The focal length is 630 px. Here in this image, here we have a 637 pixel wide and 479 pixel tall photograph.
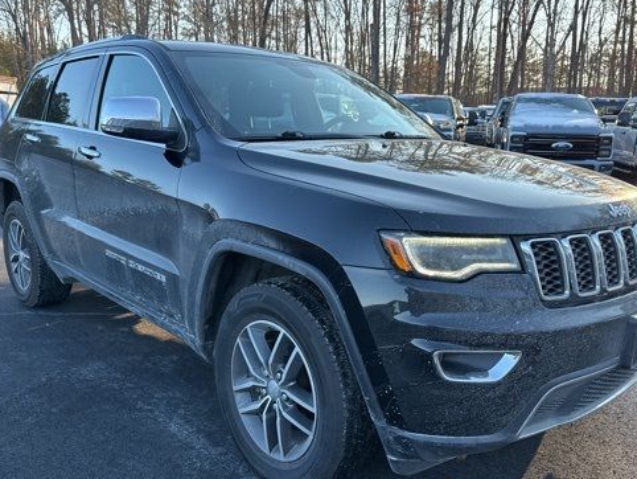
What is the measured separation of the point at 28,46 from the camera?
54.0 m

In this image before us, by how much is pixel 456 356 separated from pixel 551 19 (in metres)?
42.6

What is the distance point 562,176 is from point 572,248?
25.9 inches

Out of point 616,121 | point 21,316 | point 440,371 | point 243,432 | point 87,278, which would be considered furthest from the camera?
point 616,121

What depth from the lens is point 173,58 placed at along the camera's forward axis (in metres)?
3.29

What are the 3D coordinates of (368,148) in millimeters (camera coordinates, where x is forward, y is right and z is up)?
(3036, 240, 435)

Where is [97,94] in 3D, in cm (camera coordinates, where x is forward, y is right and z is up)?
(388, -134, 87)

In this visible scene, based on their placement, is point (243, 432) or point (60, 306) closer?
point (243, 432)

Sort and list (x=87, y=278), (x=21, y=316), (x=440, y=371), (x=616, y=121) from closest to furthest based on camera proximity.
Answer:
(x=440, y=371) < (x=87, y=278) < (x=21, y=316) < (x=616, y=121)

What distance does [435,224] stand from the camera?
81.2 inches

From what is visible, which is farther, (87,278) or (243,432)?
(87,278)

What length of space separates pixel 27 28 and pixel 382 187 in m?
61.6

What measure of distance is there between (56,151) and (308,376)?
266cm

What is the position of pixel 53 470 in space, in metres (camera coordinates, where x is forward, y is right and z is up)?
(2.77, -1.16, -1.01)

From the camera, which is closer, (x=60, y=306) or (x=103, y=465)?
(x=103, y=465)

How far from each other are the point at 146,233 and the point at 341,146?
108 centimetres

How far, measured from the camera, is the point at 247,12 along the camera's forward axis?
139ft

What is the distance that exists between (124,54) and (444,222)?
7.97ft

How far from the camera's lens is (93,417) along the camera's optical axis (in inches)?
128

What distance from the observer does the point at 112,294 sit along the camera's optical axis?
3.73 metres

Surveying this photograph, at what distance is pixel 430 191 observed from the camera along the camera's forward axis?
89.1 inches

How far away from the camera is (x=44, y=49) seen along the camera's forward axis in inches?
2337

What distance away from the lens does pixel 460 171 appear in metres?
2.65
